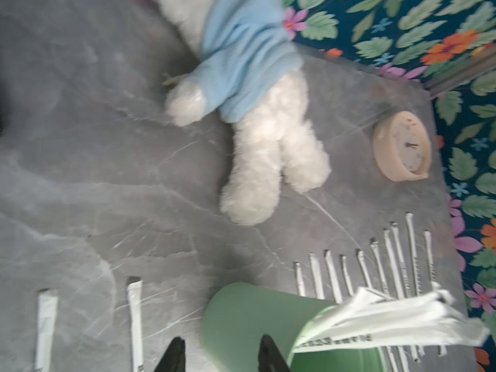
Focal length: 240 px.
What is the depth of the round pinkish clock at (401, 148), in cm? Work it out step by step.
Real span ≈ 12.3 cm
Endpoints: (398, 112), (405, 180)
Span in the image = √((405 − 398)² + (180 − 112)²) = 68 px
Distance from the camera = focal length × real span ÷ span in the image = 240 × 12.3 ÷ 68 = 43.4 cm
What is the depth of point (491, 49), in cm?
50.8
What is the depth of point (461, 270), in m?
0.604
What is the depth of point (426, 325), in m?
0.157
